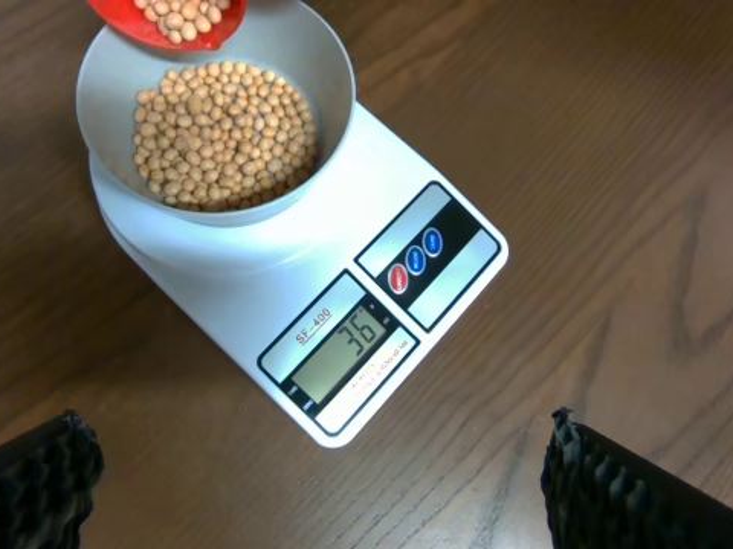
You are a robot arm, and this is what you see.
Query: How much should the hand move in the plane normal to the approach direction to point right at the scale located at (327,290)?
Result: Right 0.1 cm, then down 4.9 cm
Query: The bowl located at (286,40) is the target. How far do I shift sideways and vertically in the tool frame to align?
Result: Left 2.0 cm, then up 6.9 cm
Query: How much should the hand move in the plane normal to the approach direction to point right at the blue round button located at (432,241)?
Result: Right 5.8 cm, then down 3.2 cm
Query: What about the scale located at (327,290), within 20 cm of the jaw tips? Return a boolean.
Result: True
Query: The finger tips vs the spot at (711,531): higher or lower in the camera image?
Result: Higher
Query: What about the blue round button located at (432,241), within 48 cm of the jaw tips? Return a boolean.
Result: True
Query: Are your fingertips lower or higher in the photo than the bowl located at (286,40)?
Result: Lower
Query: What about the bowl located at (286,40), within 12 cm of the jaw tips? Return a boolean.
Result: False
